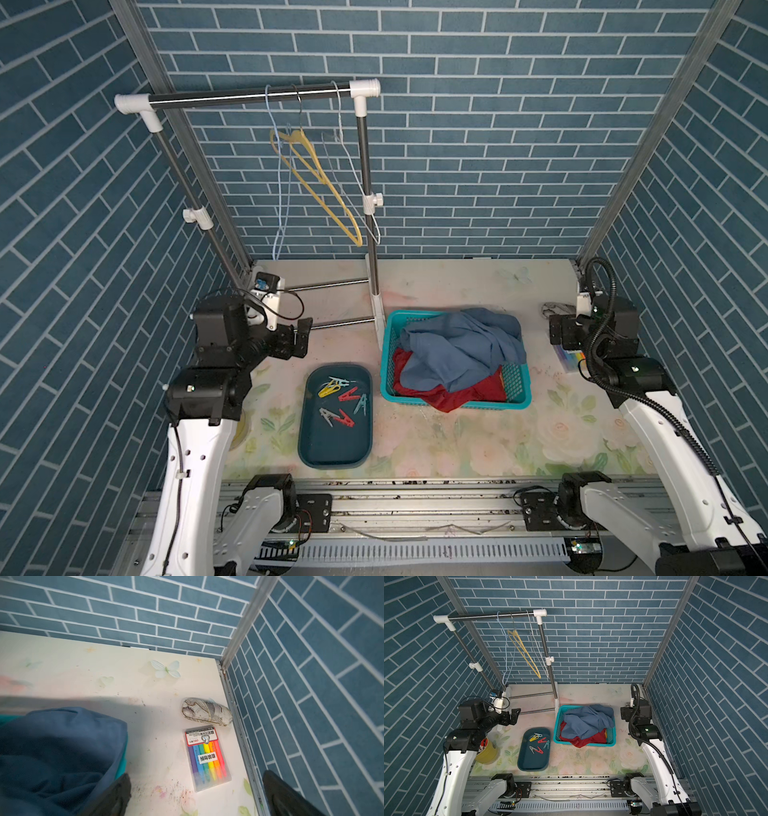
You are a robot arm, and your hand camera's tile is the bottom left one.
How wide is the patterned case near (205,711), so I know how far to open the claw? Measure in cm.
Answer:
6.9 cm
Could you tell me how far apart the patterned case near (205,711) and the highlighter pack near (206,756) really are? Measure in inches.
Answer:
4.6 in
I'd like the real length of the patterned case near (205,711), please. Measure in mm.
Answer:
162 mm
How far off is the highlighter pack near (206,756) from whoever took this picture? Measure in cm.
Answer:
35.6 cm
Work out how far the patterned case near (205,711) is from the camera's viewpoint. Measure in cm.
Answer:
39.9 cm
